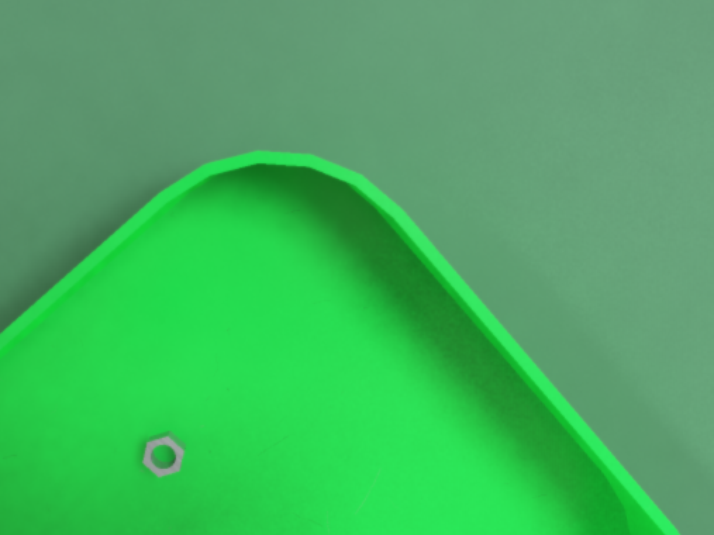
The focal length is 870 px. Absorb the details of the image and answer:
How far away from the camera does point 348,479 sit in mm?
230

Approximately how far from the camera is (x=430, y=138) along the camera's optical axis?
22.3 centimetres

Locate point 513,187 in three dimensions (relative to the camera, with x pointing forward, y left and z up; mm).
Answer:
(226, -39, 20)

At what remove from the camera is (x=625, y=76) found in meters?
0.225

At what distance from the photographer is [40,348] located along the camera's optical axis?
21.8cm

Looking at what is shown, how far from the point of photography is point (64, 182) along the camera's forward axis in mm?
216

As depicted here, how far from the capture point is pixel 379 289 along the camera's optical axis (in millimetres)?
224

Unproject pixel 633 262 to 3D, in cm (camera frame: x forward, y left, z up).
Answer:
(23.2, -7.0, 0.1)

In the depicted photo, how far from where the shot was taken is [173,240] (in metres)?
0.218

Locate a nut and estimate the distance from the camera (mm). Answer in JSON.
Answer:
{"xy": [155, 462], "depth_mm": 222}

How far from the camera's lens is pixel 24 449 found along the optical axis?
0.726ft

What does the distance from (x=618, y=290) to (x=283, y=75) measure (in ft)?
0.335

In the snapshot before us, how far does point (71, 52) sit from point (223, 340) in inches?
3.26
